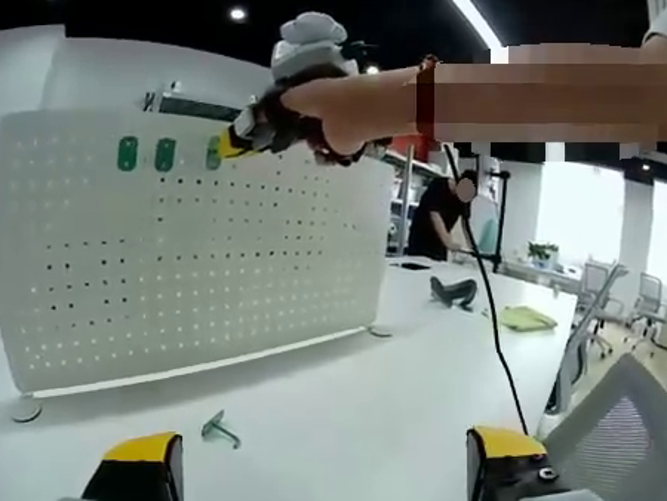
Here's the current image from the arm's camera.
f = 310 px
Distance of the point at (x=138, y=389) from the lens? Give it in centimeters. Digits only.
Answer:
34.3
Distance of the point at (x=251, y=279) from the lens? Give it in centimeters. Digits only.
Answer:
47.2
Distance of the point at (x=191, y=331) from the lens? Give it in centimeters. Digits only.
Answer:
41.3
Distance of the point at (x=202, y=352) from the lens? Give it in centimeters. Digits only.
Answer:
42.9
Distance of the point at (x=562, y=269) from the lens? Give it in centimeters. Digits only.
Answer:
291.9
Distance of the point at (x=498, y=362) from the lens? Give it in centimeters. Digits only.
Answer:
56.0
